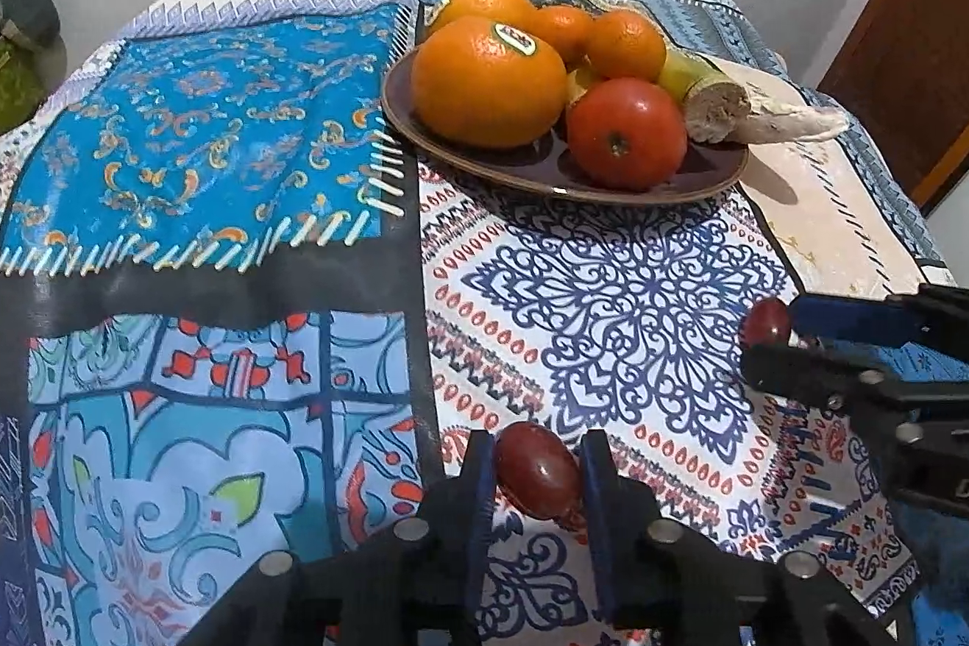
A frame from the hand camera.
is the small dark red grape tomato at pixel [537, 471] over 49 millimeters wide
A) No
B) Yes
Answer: A
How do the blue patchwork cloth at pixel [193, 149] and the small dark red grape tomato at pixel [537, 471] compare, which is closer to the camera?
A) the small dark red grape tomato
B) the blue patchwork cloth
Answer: A
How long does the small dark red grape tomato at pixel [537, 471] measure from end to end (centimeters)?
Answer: 2.8 centimeters
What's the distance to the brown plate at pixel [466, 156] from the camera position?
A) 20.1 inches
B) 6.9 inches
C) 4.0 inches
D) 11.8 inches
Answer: B
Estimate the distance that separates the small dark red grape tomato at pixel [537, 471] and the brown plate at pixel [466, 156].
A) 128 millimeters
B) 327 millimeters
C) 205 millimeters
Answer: A
